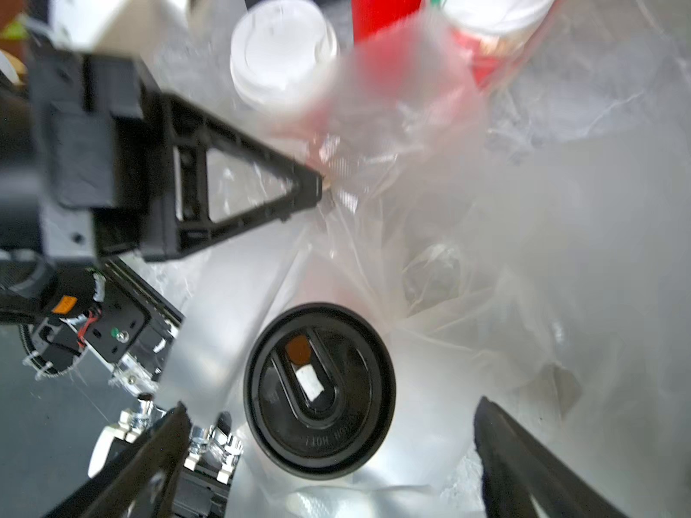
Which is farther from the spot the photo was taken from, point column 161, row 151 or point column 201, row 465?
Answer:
point column 201, row 465
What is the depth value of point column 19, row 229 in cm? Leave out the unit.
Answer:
10
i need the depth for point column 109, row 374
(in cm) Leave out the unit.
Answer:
35
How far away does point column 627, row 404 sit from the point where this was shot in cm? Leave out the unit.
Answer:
31
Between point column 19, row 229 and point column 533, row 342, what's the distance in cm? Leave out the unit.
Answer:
40
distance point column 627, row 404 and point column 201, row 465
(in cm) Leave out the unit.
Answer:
44
